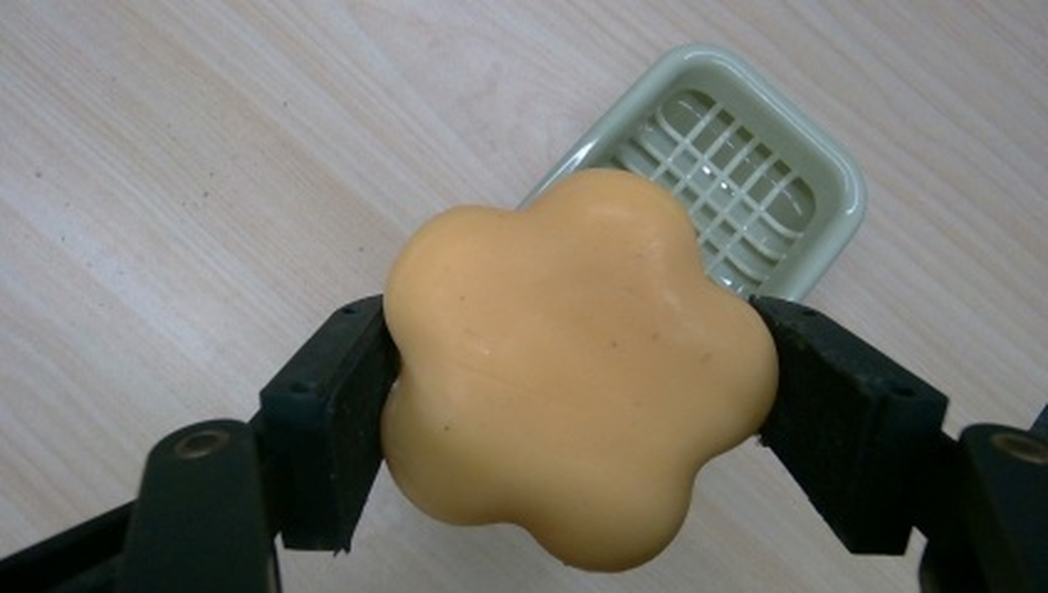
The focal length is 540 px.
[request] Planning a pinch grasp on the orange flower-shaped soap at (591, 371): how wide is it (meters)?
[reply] Looks like 0.053 meters.
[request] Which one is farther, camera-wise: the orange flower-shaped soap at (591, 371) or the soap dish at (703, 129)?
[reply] The soap dish is further.
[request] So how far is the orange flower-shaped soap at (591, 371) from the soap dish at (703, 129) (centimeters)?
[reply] approx 14.5 centimeters
